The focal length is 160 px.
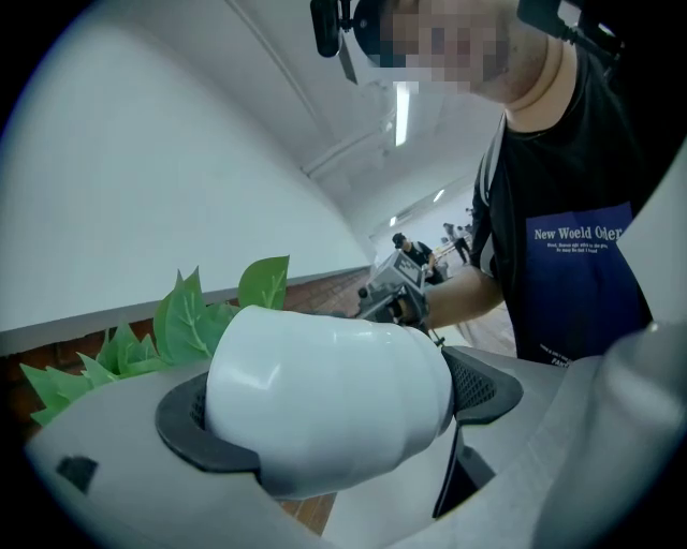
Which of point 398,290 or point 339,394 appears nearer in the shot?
point 339,394

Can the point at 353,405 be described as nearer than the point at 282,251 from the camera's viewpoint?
Yes

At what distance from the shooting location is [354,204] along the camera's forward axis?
3.30 meters

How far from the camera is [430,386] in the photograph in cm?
7.3

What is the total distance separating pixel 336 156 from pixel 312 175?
408 millimetres

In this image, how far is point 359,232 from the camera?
3.46 metres

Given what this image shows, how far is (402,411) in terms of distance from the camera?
6.3cm

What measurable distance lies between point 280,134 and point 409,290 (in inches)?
86.69

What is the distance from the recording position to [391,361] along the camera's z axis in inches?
3.03

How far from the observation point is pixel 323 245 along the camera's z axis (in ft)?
3.67

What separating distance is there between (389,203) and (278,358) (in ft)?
11.80

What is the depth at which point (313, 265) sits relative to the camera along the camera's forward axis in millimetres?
786

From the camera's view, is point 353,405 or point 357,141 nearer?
point 353,405

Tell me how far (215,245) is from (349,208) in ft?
10.85

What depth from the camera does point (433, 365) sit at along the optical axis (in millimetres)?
82

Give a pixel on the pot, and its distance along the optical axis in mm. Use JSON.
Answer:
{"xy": [329, 397], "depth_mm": 62}

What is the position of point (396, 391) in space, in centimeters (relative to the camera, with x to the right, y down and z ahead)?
(2.3, 5.9, 6.8)

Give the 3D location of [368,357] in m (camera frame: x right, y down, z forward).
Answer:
(0.010, 0.043, 0.076)
